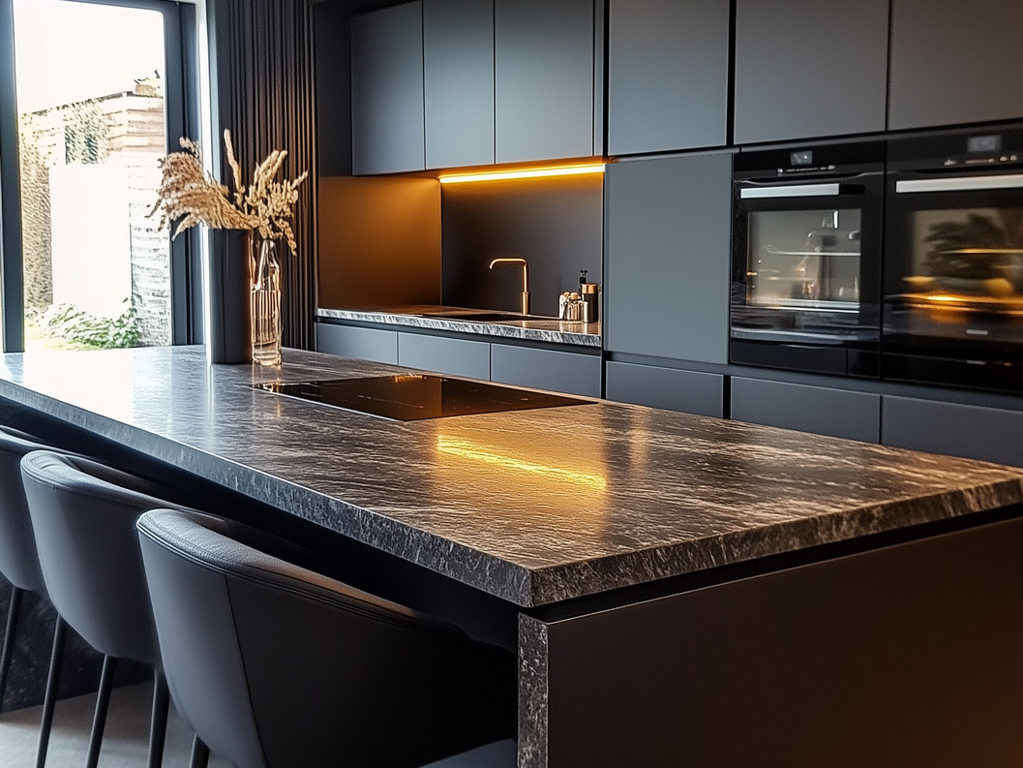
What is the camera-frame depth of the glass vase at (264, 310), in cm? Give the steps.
Edge pixels: (266, 239), (266, 366)
Real span across the view ≈ 36.2 cm
Span in pixels = 366 - 239 = 127 px
Focal length ≈ 1250 px
Distance from the camera = focal length · real span / span in pixels = 1250 · 36.2 / 127 = 356.3 cm
